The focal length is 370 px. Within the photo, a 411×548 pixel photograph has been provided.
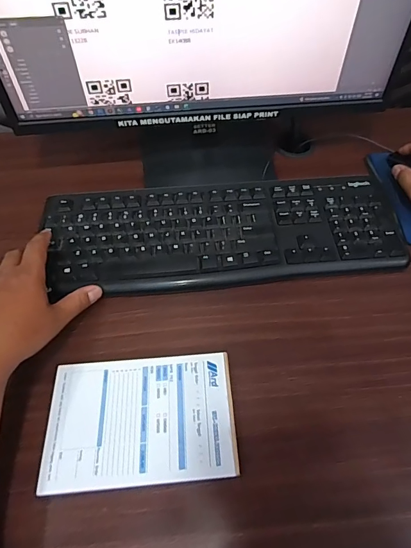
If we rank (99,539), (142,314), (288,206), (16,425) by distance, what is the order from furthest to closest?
(288,206)
(142,314)
(16,425)
(99,539)

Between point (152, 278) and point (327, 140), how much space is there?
37.1 centimetres

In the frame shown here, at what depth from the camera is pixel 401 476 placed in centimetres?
33.7

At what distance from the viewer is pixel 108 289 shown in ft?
1.39

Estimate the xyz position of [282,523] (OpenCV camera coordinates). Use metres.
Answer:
(0.062, 0.200, 0.323)

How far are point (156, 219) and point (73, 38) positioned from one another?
220 millimetres

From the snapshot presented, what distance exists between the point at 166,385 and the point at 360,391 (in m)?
0.19

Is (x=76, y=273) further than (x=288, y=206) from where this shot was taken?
No

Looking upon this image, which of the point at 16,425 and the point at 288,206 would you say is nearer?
the point at 16,425

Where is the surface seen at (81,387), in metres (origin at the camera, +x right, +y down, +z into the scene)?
(-0.118, 0.107, 0.372)

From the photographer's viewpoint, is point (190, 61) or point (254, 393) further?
point (190, 61)

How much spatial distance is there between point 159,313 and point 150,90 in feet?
0.89

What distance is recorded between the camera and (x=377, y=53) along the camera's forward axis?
435mm

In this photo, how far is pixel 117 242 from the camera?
0.45 metres

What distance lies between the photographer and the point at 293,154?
0.57m

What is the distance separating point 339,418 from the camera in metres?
0.36

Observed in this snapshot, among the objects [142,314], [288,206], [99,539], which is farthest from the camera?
[288,206]

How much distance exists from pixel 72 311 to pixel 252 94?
34.3cm

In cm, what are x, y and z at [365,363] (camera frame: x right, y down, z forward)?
(16.1, 8.8, 38.5)

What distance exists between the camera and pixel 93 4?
36.5 centimetres

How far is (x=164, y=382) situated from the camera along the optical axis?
1.223 feet

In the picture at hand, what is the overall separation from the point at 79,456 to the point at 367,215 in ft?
1.33

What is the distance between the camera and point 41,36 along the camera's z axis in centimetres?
38.4
